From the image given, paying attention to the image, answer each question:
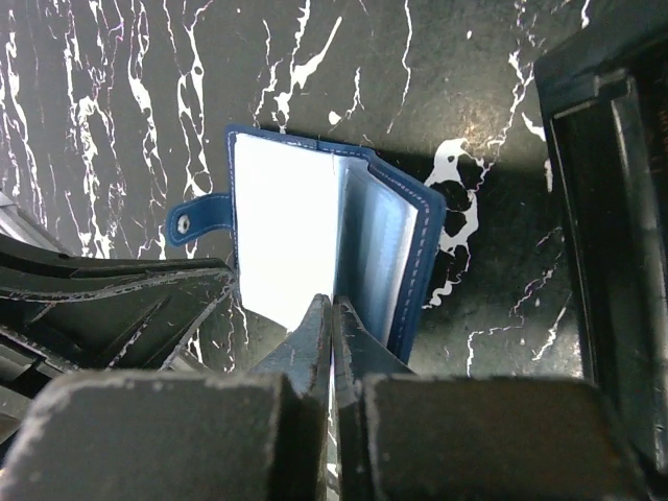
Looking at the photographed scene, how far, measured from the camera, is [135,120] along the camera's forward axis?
0.274m

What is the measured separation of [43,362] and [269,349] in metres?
0.115

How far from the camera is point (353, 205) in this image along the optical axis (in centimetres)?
16.0

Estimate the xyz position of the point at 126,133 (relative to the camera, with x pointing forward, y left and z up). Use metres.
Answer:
(0.285, 0.149, 0.086)

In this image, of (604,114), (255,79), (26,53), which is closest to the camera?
(604,114)

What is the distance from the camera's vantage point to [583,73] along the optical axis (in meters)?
0.085

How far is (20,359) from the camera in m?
0.169

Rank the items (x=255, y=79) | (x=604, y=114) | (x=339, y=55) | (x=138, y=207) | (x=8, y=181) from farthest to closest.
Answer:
1. (x=8, y=181)
2. (x=138, y=207)
3. (x=255, y=79)
4. (x=339, y=55)
5. (x=604, y=114)

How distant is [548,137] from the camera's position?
0.104 metres

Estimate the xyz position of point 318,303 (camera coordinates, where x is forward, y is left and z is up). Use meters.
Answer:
(0.135, 0.006, -0.016)

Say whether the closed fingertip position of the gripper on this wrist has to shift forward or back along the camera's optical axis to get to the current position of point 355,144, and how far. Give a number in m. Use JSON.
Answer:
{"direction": "forward", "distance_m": 0.027}

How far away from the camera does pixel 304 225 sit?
0.609 feet

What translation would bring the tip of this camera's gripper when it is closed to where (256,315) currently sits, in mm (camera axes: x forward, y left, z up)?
(100, 48, -18)

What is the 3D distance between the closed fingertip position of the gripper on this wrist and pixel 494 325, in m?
0.064

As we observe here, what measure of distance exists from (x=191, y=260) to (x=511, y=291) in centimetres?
16.4

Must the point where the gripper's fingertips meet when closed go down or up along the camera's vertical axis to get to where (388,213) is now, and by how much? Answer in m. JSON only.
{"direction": "up", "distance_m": 0.032}

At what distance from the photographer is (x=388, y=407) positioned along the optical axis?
0.033m

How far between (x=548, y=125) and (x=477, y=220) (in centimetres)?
5.4

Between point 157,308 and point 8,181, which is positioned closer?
point 157,308

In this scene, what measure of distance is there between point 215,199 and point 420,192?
138 mm

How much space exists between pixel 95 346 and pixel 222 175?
4.32 inches

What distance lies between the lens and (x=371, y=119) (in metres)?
0.169

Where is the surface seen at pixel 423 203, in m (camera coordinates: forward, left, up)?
(0.113, -0.023, 0.014)

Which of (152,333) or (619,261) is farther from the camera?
(152,333)

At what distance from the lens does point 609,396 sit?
109 millimetres

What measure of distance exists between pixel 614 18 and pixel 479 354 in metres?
0.124

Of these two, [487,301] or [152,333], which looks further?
[152,333]
